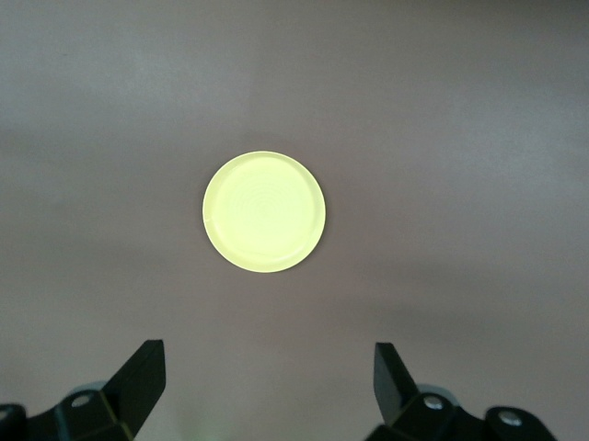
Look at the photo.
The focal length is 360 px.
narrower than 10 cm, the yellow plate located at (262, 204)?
Nope
